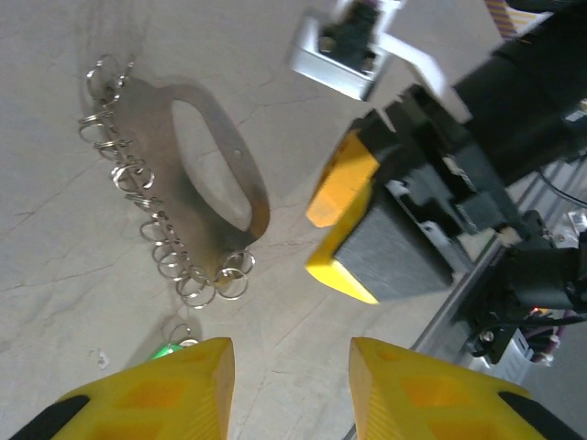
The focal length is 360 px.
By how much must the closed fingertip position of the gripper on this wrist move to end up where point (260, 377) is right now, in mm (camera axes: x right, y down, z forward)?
(-20, 73, 157)

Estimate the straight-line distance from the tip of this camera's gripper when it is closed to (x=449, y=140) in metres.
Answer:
0.102

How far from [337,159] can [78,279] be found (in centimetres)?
16.7

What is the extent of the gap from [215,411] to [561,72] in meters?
0.172

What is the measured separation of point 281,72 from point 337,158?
0.121m

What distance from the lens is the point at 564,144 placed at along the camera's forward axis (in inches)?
5.88

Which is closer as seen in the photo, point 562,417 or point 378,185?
point 378,185

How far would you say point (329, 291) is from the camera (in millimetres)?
288

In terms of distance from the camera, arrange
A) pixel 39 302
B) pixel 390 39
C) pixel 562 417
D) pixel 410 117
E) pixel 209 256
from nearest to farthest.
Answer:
pixel 390 39 → pixel 410 117 → pixel 39 302 → pixel 209 256 → pixel 562 417

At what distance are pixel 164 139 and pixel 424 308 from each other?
0.882 ft

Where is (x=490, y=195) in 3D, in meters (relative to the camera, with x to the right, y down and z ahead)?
(0.078, -0.010, 0.138)

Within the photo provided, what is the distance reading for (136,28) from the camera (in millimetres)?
244

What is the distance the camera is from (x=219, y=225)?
252 mm

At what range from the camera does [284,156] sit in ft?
0.942

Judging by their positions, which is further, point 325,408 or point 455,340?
point 455,340

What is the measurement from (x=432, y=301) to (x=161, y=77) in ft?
0.992

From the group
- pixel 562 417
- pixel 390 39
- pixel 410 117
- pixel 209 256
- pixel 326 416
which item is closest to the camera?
pixel 390 39

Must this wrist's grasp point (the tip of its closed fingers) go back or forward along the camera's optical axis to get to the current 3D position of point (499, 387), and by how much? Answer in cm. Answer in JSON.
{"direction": "back", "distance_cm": 2.8}

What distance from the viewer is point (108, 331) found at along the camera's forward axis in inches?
8.25

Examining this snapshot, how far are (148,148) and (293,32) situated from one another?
169mm

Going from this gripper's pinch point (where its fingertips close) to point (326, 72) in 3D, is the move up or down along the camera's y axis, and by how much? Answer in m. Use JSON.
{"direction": "up", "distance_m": 0.095}

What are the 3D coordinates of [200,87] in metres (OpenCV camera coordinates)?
(-0.064, -0.097, 0.261)

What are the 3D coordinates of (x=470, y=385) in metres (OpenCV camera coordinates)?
(0.034, 0.030, 0.066)

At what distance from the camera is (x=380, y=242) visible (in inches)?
6.02

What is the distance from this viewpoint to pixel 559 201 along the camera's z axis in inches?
19.45

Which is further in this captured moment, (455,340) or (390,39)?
(455,340)

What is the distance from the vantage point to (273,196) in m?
0.277
